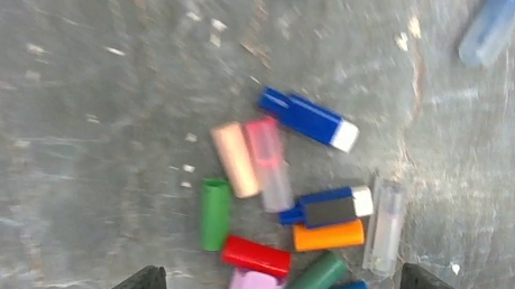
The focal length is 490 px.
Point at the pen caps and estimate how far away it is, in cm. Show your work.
Position in the image: (328, 238)
Edges: (292, 238), (364, 232)
Size in the image = √((364 - 292)² + (238 - 232)²) = 72 px
True size ≈ 3.2 cm
Depth = focal length · true size / size in the image = 490 · 3.2 / 72 = 21.8 cm
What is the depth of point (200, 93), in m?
0.202
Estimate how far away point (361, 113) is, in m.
0.205
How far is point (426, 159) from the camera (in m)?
0.212
